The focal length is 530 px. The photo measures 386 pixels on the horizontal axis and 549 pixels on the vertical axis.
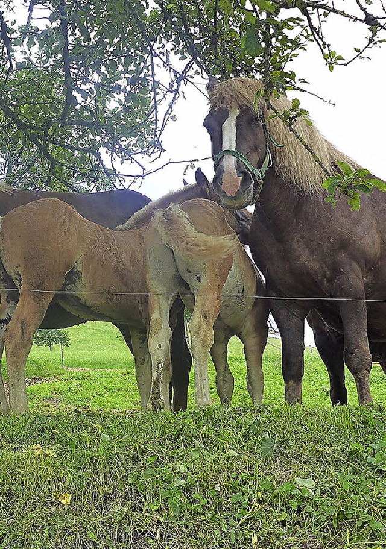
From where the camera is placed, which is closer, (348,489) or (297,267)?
(348,489)

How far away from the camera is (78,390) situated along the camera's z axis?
12.0 m

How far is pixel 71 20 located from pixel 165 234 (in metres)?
3.31

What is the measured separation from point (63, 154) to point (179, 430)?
6064 millimetres

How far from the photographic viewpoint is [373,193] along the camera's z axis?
5.47 metres

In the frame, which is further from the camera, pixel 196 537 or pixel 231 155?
pixel 231 155

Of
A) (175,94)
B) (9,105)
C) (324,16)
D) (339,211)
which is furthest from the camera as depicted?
(9,105)

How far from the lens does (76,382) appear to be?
13430mm

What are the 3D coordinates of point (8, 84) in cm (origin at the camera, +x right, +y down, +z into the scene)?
(-280, -288, 804)

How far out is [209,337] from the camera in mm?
4848

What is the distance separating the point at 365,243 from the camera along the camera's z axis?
501 centimetres

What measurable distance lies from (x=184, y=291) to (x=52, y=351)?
21.2m

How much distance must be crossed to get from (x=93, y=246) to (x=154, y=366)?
1.35 metres

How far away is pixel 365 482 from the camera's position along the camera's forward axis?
330 cm

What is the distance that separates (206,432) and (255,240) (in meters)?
2.37

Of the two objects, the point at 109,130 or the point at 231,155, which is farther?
the point at 109,130

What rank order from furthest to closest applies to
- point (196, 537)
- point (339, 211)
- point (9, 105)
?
1. point (9, 105)
2. point (339, 211)
3. point (196, 537)

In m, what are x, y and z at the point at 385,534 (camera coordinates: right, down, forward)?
(1.08, 1.46, 2.97)

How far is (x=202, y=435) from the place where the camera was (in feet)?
12.8

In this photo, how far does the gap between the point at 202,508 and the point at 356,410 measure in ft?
5.37

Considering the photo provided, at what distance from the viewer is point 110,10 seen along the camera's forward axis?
20.1 ft

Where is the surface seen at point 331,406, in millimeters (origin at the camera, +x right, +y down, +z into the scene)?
(1220, 1164, 4680)

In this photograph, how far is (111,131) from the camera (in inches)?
292
